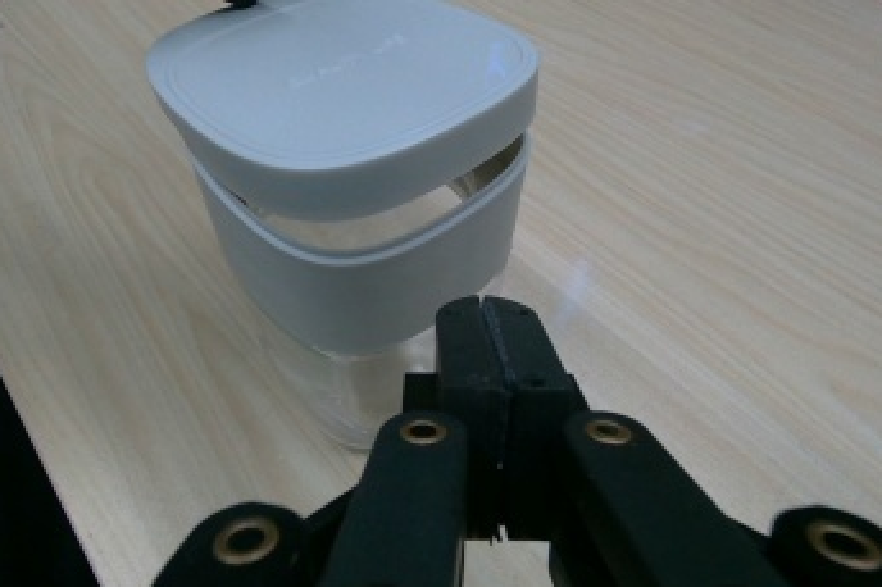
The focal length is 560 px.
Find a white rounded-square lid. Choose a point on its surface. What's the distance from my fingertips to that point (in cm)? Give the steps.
Where the fingertips would meet: pixel (476, 350), depth ≈ 11.2 cm
White rounded-square lid: pixel (339, 101), depth ≈ 11.4 cm
Forward = object depth − fingertip depth = 11.4 − 11.2 = 0.2 cm
Right of the fingertips ≈ -2.8 cm
Down from the fingertips ≈ -5.1 cm
Straight-line distance = √(forward² + right² + down²) = √(0.2² + (-2.8)² + (-5.1)²) = 5.8 cm
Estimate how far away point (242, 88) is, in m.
0.118
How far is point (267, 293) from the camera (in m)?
0.133
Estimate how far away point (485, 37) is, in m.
0.130
